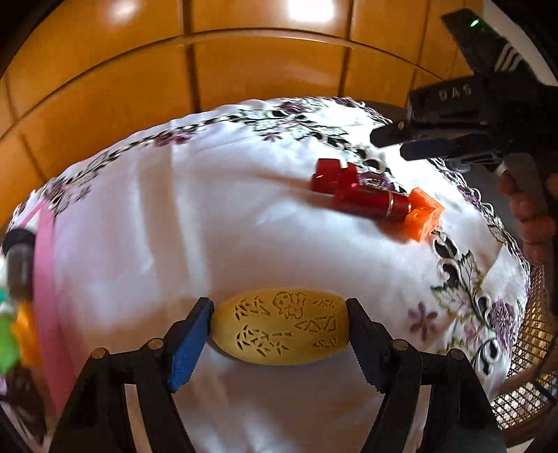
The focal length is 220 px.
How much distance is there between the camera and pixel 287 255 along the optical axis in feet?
0.492

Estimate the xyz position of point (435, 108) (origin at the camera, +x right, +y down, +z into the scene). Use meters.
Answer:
(0.086, -0.074, 0.075)

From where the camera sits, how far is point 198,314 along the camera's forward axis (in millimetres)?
93

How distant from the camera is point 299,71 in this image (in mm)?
373

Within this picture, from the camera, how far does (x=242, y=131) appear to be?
0.853 ft

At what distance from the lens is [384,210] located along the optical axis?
0.163 metres

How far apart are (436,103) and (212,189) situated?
0.616ft

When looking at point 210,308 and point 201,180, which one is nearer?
point 210,308

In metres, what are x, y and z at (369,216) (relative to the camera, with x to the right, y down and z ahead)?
(0.081, -0.024, 0.176)

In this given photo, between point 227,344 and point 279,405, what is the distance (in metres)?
0.045

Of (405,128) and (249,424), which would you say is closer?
(249,424)

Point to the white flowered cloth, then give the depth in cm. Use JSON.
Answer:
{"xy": [209, 208], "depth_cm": 17.2}

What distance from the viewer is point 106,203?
0.561 feet

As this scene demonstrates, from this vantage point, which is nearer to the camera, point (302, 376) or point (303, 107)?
point (302, 376)

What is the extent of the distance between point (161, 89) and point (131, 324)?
0.397 meters

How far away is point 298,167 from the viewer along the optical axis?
217 millimetres

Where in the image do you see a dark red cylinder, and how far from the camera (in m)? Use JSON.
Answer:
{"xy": [375, 202], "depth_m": 0.163}

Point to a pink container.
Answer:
(47, 296)

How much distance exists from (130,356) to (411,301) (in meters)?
0.169

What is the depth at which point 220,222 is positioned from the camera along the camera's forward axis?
0.538ft
